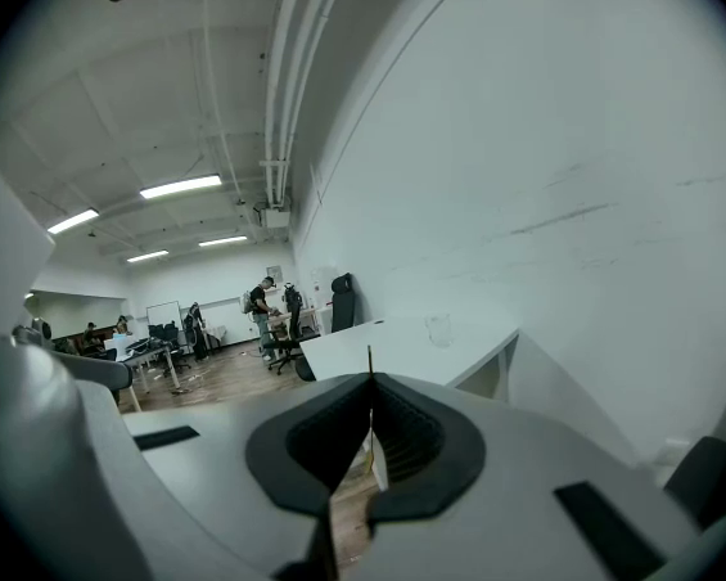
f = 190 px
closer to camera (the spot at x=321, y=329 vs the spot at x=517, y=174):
spot at x=517, y=174
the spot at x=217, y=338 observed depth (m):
5.03
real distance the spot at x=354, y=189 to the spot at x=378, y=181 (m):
0.39
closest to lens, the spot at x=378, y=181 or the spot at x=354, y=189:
spot at x=378, y=181
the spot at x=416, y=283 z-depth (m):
1.00
